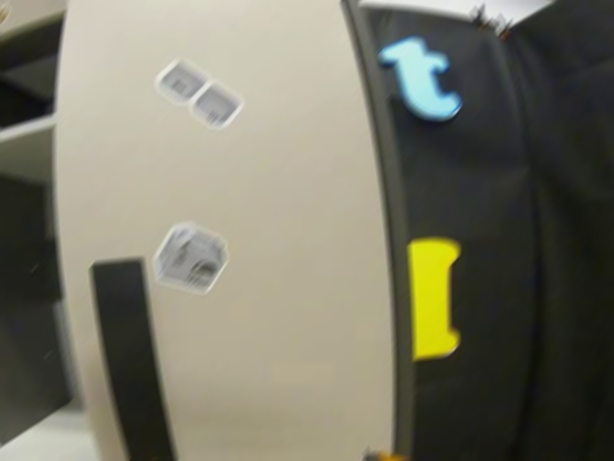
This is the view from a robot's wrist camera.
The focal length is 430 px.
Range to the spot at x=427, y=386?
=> 955 millimeters or so.
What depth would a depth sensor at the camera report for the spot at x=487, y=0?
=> The spot at x=487, y=0 sits about 1206 millimeters away.
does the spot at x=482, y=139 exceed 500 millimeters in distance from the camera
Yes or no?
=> yes
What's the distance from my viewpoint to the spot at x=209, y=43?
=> Its depth is about 359 millimeters.
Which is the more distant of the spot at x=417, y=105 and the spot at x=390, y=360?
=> The spot at x=417, y=105 is the farther one.
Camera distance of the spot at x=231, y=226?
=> The camera is 345 millimeters from the spot at x=231, y=226.
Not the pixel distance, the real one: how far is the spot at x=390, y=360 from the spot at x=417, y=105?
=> My estimate is 870 millimeters.
